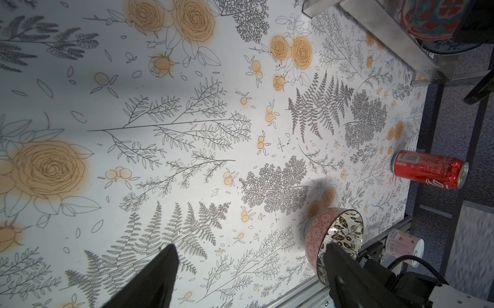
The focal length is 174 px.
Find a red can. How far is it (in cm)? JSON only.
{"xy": [430, 171], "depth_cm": 37.6}
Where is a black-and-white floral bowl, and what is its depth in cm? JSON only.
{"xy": [320, 229], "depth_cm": 25.4}
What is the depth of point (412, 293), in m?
0.328
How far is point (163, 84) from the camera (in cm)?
16.5
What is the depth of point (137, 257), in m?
0.178
